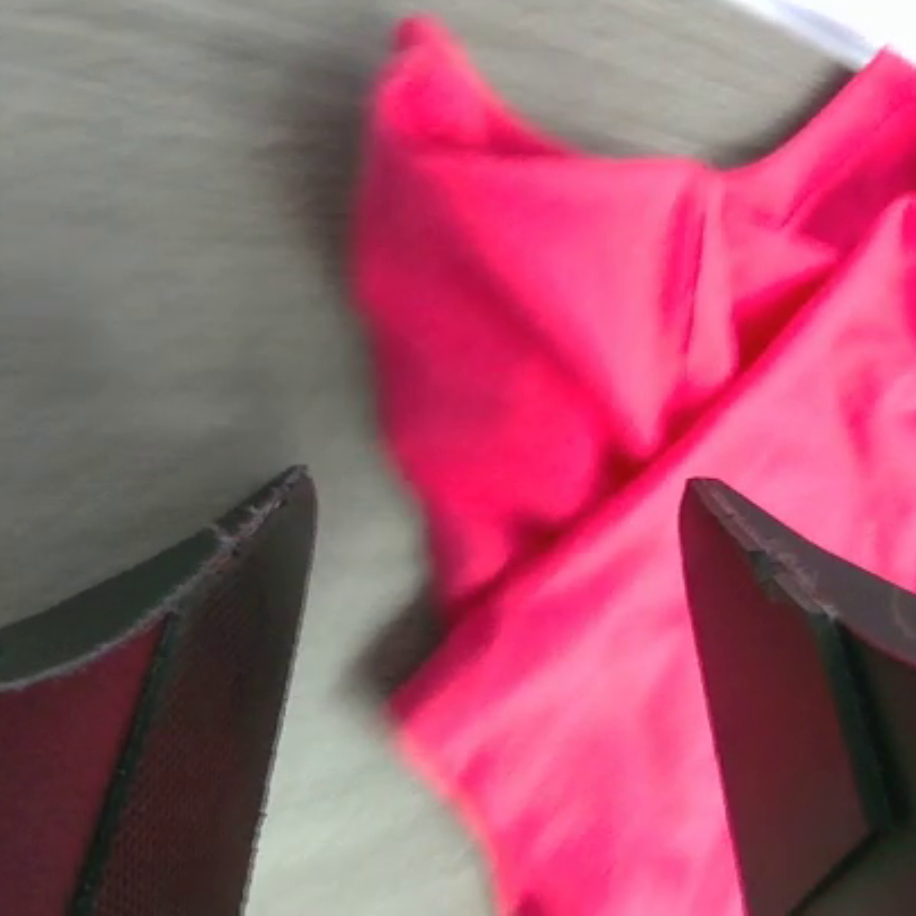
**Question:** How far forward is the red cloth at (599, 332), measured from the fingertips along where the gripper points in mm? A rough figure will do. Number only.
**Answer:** 29

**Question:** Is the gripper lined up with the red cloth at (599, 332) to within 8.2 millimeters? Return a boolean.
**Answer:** false

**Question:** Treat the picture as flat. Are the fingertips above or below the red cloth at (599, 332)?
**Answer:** below

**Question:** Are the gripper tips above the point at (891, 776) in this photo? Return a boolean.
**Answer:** true

